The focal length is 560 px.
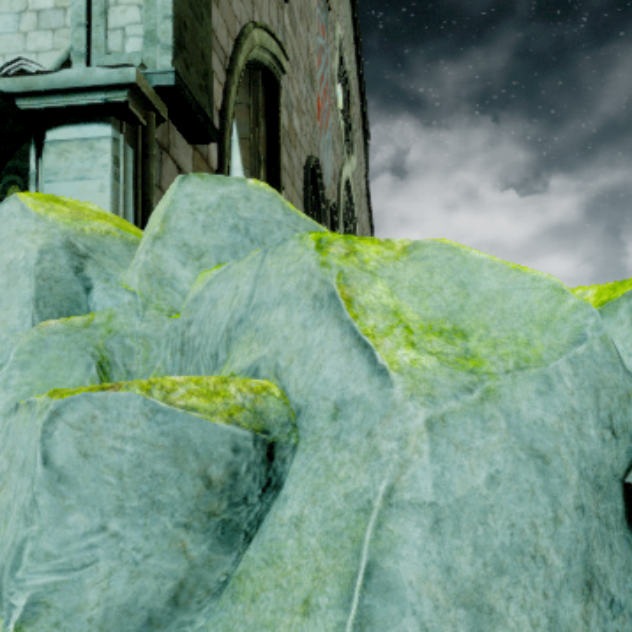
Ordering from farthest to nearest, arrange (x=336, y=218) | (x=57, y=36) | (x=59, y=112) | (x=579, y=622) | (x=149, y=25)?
(x=336, y=218) > (x=57, y=36) > (x=149, y=25) > (x=59, y=112) > (x=579, y=622)

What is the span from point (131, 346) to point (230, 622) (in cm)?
220

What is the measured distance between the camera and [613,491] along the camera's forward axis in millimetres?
2192

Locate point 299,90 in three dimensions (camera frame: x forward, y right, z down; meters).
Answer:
(12.91, -0.22, -4.56)

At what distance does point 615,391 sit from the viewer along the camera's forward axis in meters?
2.28

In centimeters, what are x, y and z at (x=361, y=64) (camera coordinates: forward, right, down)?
(2456, 205, -981)

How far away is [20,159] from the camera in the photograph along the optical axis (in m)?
27.6

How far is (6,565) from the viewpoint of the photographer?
2.24 metres

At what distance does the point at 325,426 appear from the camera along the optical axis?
7.59 feet

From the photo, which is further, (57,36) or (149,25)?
(57,36)

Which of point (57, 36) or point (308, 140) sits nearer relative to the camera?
point (57, 36)

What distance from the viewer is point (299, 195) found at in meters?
12.1

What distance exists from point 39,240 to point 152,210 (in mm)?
1228

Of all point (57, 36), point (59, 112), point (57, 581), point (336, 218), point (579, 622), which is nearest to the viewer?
point (579, 622)

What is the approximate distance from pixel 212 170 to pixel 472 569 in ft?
19.6

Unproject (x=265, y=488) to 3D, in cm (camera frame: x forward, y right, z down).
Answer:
(226, -20, 71)

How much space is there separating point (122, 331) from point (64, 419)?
1744 millimetres

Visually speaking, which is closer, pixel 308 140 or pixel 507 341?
pixel 507 341

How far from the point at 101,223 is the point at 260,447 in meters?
2.87

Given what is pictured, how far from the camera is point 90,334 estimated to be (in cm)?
390

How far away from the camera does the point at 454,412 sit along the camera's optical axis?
2.05 m

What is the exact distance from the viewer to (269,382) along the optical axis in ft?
8.61

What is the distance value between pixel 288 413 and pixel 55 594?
109 centimetres
